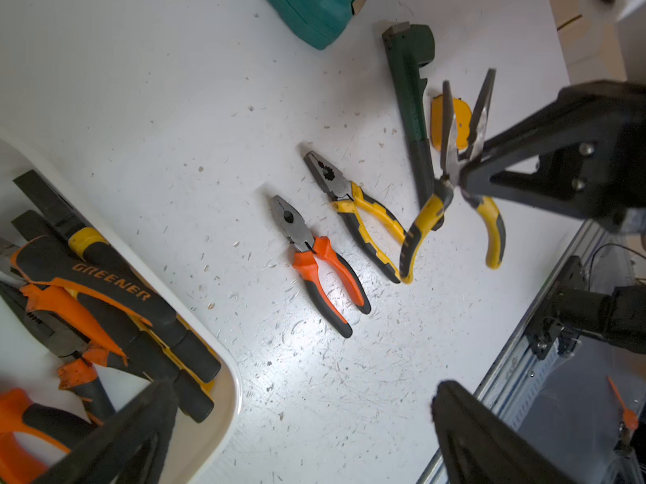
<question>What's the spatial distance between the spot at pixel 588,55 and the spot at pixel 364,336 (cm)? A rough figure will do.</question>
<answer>They're about 65 cm apart.</answer>
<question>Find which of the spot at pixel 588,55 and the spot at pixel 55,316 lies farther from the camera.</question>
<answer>Looks like the spot at pixel 588,55.</answer>
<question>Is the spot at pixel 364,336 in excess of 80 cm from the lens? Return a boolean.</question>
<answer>false</answer>
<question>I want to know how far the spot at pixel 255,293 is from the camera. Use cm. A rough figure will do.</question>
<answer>25 cm, roughly.</answer>
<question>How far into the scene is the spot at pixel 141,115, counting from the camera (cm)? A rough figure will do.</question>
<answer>Roughly 20 cm from the viewpoint.</answer>
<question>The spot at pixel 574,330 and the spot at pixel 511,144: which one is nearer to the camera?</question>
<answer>The spot at pixel 511,144 is the nearer one.</answer>
